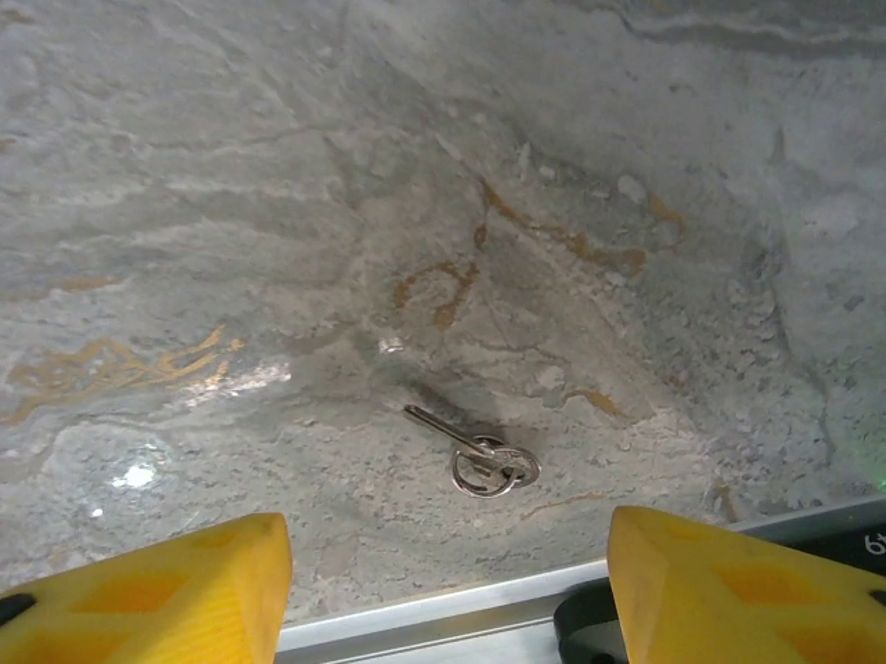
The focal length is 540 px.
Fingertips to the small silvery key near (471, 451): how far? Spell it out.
Twenty-eight millimetres
